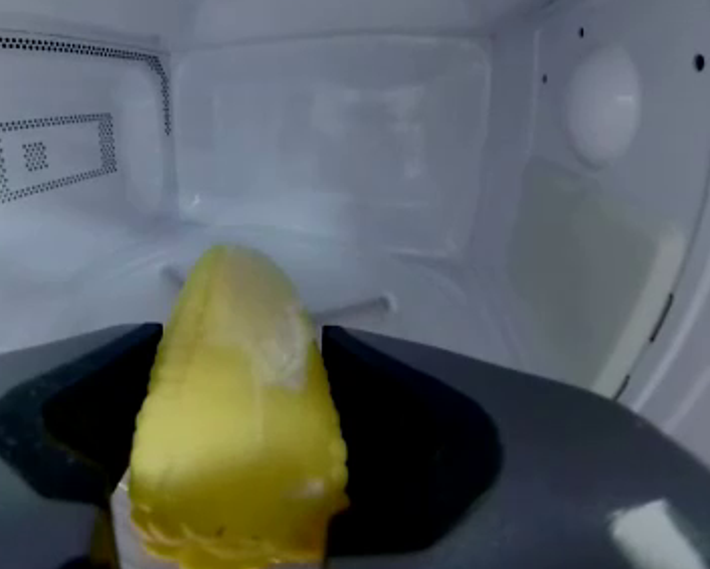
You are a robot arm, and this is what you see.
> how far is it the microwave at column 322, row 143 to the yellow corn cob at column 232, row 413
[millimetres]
They're about 231 mm apart.
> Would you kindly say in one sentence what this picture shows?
It shows a close-up of a yellow corn cob held by a dark gripper at the opening of a white microwave interior.
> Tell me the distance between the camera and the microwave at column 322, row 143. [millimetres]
245 mm, roughly.
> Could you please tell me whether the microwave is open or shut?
The microwave is open.
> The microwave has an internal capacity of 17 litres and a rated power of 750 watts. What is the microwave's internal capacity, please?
17 litres
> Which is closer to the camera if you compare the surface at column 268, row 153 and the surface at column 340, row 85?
Pretty sure it's the surface at column 340, row 85.
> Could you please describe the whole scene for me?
A dark gripper is holding a yellow corn cob in front of the inside of a microwave. The microwave's interior is white and glossy, with patterns of small dark holes on the left wall and a rounded bump on the right. A glass turntable appears to lie on the floor of the empty cavity.
